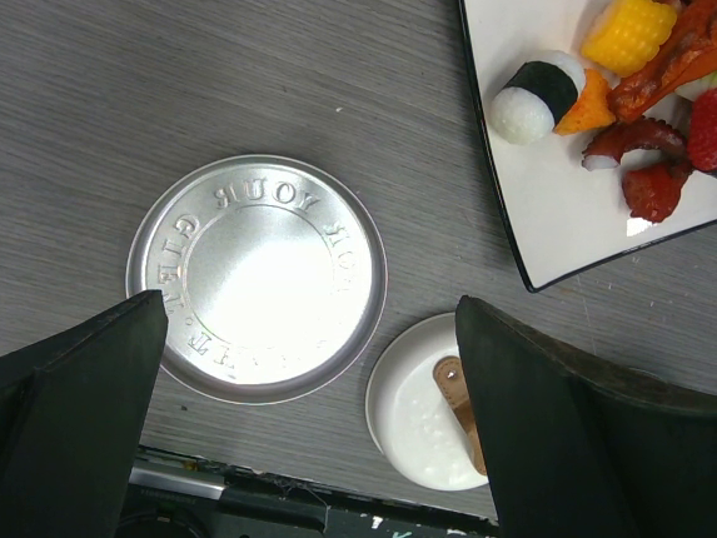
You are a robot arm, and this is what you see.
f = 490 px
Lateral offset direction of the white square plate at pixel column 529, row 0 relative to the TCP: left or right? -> right
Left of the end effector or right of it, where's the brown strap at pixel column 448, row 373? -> right
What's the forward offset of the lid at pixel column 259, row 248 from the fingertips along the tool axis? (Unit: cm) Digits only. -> 8.9
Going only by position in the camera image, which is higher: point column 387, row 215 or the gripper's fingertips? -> Point column 387, row 215
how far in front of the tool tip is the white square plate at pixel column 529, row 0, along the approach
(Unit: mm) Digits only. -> 179
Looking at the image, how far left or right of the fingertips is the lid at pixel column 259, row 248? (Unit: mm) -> 29 left
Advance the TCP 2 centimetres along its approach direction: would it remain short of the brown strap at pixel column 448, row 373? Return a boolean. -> True
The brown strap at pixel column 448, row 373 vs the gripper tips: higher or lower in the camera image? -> Lower
